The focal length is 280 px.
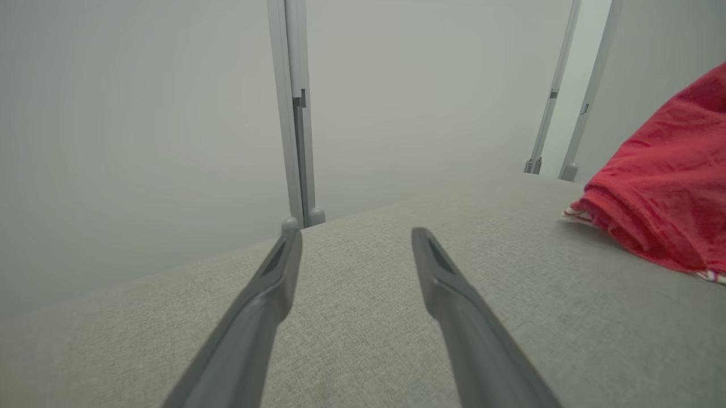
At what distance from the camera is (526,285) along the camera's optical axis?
0.772 ft

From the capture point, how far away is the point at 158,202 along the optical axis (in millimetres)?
468

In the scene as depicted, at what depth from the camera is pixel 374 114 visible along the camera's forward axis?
2.170ft

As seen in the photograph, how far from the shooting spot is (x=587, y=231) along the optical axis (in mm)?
336

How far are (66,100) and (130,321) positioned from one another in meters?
0.369

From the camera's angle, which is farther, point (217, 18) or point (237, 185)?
point (237, 185)

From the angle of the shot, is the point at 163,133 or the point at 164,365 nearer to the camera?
the point at 164,365

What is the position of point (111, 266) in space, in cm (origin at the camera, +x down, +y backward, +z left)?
(8.4, -46.0, 43.4)

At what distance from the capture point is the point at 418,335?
0.613ft

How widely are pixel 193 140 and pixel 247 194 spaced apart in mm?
135

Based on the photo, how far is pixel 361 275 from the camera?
245 millimetres

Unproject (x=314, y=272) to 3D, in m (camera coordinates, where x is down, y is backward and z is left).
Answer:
(0.050, -0.249, 0.044)

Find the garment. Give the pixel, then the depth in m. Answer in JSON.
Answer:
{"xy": [668, 192], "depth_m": 0.270}

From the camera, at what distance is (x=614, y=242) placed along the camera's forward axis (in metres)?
0.316

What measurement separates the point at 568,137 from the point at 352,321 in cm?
118.4

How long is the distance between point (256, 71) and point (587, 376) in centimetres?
57.8

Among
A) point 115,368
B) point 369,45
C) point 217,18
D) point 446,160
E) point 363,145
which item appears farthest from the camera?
point 446,160

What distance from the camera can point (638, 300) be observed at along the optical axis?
0.225 meters
